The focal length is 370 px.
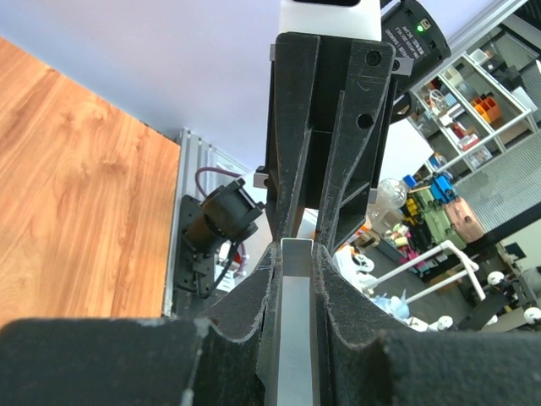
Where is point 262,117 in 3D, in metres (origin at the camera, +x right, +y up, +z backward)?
(-0.017, 0.195, -0.845)

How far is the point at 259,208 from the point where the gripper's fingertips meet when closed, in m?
0.429

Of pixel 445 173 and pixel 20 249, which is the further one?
pixel 445 173

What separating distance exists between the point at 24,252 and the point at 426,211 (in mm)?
3909

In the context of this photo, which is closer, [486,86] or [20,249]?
[20,249]

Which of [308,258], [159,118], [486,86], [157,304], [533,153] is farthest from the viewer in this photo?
[486,86]

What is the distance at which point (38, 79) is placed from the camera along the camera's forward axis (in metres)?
0.620

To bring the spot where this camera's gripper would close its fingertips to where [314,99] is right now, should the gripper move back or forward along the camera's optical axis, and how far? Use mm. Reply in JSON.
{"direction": "forward", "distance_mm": 47}

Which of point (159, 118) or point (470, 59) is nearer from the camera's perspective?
point (159, 118)

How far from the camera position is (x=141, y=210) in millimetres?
612

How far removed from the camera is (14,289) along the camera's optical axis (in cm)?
41.4

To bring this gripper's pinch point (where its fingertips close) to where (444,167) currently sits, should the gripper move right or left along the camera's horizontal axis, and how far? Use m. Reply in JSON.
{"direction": "right", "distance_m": 1.987}

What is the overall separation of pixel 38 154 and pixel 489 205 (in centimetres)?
437.6

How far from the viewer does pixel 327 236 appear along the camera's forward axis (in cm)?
15.7

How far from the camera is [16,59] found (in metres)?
0.612

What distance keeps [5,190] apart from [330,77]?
455mm

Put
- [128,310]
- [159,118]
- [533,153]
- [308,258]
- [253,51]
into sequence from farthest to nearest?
[533,153]
[159,118]
[253,51]
[128,310]
[308,258]

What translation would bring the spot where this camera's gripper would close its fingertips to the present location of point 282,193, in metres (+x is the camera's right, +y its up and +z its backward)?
(-0.005, 0.023, -0.020)

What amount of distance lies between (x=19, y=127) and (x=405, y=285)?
3.277 metres

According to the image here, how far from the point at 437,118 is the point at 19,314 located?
14.996ft

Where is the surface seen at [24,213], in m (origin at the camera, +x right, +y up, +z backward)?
(-0.301, -0.013, -0.471)

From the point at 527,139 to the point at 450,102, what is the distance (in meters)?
0.952

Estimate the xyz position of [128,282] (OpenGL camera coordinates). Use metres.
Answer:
(-0.193, -0.109, -0.516)

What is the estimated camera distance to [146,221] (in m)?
0.604

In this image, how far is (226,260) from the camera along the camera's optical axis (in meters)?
0.676

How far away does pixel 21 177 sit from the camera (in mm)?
497

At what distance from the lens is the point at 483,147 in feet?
13.249
